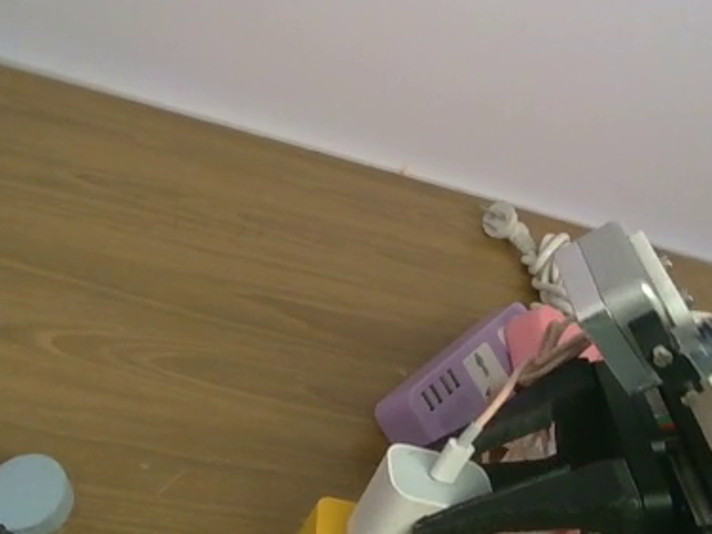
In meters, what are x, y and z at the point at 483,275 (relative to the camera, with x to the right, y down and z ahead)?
(0.109, 0.008, 0.637)

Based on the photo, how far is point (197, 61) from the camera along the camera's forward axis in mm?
656

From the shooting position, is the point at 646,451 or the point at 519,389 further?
the point at 519,389

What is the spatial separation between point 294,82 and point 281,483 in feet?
1.29

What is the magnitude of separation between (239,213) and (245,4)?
0.18 meters

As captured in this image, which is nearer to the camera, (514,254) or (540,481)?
(540,481)

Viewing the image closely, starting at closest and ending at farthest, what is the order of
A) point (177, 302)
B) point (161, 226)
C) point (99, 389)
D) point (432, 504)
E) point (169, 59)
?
1. point (432, 504)
2. point (99, 389)
3. point (177, 302)
4. point (161, 226)
5. point (169, 59)

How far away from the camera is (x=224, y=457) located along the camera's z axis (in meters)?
0.41

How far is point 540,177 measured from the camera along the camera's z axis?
0.77 meters

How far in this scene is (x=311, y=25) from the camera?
64.4cm

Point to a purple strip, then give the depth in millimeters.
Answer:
(459, 381), 464 millimeters

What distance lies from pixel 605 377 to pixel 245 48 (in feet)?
1.59

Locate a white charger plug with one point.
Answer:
(415, 512)

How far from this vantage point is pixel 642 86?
2.322 feet

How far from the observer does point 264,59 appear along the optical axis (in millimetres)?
660

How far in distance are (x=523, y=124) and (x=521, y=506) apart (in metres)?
0.54

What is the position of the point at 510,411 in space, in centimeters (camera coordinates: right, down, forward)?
(5.7, 5.4, 27.5)

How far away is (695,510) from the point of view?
0.22 m

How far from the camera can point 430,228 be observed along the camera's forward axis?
0.66 metres
